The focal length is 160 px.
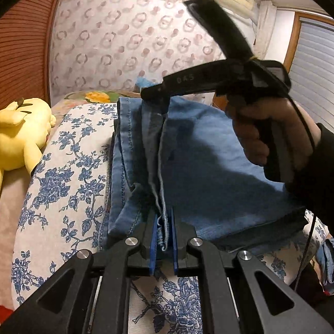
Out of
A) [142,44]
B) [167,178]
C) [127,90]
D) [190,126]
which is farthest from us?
[127,90]

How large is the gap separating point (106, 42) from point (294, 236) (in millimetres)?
2139

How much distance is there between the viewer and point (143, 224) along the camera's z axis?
9.2cm

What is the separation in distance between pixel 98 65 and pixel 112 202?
1.994 metres

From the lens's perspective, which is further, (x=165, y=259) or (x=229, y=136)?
(x=229, y=136)

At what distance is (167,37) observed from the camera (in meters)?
1.469

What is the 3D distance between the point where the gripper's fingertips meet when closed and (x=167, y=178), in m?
0.050

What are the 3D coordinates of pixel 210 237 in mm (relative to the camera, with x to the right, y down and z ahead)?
(37, 59, 121)

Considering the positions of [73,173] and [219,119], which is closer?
[73,173]

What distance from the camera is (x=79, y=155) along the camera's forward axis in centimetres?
20.9

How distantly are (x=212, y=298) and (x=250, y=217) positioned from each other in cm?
11.5

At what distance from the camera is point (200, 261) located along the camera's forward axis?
0.209ft

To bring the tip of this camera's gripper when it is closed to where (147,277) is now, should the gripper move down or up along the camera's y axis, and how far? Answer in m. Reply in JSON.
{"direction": "down", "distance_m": 0.057}

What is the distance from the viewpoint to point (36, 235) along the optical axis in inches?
4.26

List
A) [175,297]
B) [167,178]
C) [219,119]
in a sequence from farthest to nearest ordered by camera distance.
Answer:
[219,119], [167,178], [175,297]

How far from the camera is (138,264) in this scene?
6.3cm

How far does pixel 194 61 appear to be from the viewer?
1.740 m

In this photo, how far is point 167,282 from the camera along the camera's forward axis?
4.48 inches

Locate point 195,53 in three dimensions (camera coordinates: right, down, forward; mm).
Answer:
(381, -1483, 1659)

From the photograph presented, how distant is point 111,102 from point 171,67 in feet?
3.880

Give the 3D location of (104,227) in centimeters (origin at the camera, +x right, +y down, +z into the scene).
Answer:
(-6.1, 5.9, 14.0)

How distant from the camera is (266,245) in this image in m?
0.141

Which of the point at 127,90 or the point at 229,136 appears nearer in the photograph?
the point at 229,136

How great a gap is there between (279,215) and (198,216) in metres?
0.091

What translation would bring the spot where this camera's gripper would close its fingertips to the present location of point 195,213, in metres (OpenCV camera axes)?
(0.027, 0.003, 0.011)

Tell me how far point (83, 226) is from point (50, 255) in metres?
0.048

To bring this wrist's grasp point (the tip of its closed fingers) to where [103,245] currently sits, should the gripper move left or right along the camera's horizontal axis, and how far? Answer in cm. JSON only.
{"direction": "left", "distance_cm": 5.7}
